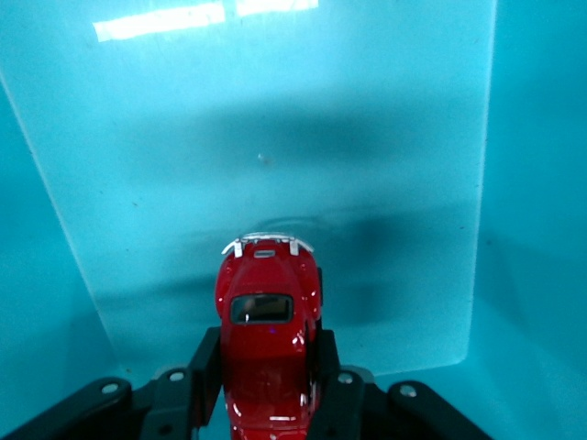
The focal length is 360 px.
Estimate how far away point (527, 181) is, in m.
0.156
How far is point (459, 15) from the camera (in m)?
0.157
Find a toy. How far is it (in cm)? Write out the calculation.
Location: (268, 284)
Opposite edges: (220, 336), (315, 336)
Apparent size = 315 - 220 = 95 px
Actual size ≈ 3.7 cm
Distance = focal length · actual size / apparent size = 360 · 3.7 / 95 = 14.0 cm
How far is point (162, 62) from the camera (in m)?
0.157
